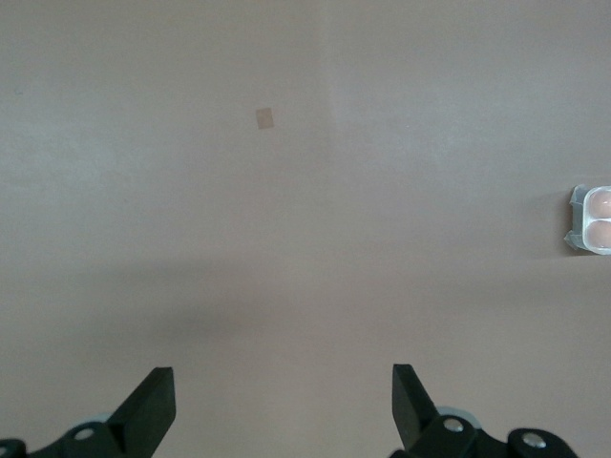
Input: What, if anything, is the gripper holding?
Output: Nothing
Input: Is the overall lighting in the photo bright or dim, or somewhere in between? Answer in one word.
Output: In-between
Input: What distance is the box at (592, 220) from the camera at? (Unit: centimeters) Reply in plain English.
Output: Its depth is about 55.2 cm.
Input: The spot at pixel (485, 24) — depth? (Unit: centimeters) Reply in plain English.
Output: Somewhere near 54.2 cm.
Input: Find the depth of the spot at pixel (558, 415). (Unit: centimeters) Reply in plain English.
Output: Depth: 62.2 cm.
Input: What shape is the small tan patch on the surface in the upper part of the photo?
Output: The small tan patch is roughly square.
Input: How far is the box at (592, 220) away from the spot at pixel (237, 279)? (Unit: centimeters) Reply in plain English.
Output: 54.9 cm
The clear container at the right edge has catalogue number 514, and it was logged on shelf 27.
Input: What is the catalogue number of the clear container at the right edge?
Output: The clear container's catalogue number is 514.
